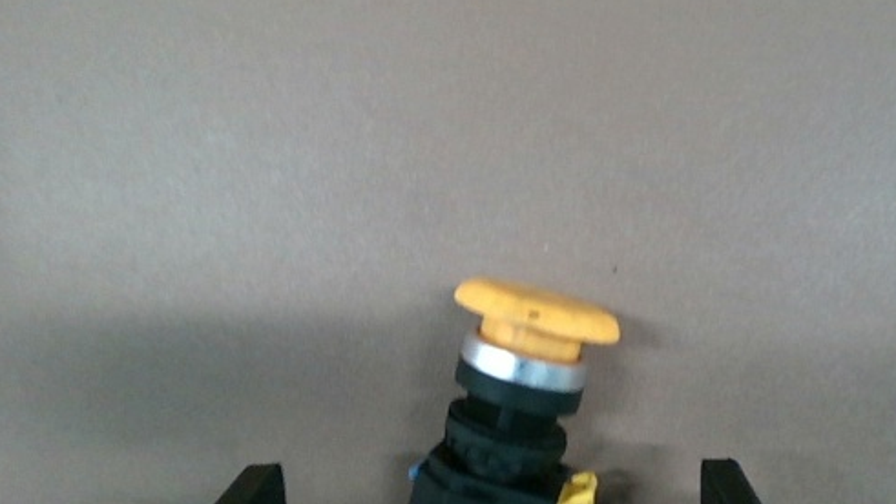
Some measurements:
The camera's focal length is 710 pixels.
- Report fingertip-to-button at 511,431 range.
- Roughly 1.7 cm
